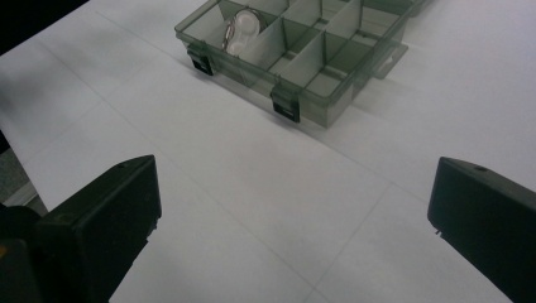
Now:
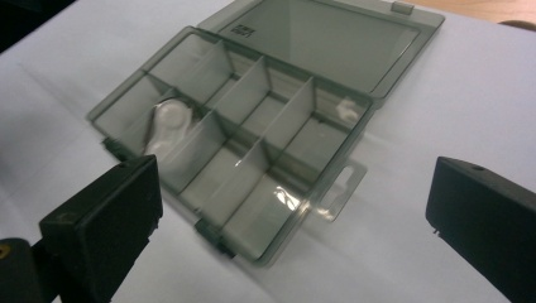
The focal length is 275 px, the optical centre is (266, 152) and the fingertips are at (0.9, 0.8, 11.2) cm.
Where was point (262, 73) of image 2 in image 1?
out of view
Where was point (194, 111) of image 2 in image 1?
[262, 23]
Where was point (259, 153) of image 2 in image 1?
[320, 45]
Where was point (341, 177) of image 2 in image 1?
[388, 56]
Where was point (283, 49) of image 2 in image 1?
out of view
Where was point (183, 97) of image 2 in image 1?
[254, 10]
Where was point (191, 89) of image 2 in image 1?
[260, 6]
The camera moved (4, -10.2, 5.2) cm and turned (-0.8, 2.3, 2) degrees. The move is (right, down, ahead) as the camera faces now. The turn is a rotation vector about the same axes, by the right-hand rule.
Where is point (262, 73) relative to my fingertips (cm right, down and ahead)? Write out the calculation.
In image 1: out of view, so can't triangulate
Depth by eye ≈ 23.5 cm
Right of the camera = (x − centre x) × depth / focal length = (262 − 266) × 23.5 / 275 = -0.3 cm
Down from the camera = (y − centre y) × depth / focal length = (73 − 152) × 23.5 / 275 = -6.8 cm
From the fingertips = (right, down, depth) − fingertips = (-0.3, -6.8, 23.5) − (0.9, 0.8, 11.2) = (-1.2, -7.6, 12.3) cm
Between the fingers? no
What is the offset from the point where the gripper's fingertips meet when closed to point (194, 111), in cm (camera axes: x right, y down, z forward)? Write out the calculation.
In image 1: (262, 23)
Lens distortion: small
Corrected for the turn = (262, 23) rotated by (0.8, -2.3, -2) degrees = (246, 18)
Disparity in y = 18 − 111 = -93 px
Pixels from centre = 18 − 152 = -134 px
Depth = (focal length × move down − pixels from centre × move ahead) / disparity = (275 × (-10.2) − (-134) × 5.2) / (-93) = (-2805 − (-696.8)) / (-93) = -2108.2 / (-93) = 22.7 cm
Right of the camera = (x − centre x) × depth / focal length = (194 − 266) × 22.7 / 275 = -5.9 cm
Down from the camera = (y − centre y) × depth / focal length = (111 − 152) × 22.7 / 275 = -3.4 cm
From the fingertips = (right, down, depth) − fingertips = (-5.9, -3.4, 22.7) − (0.9, 0.8, 11.2) = (-6.8, -4.2, 11.5) cm
Between the fingers? no
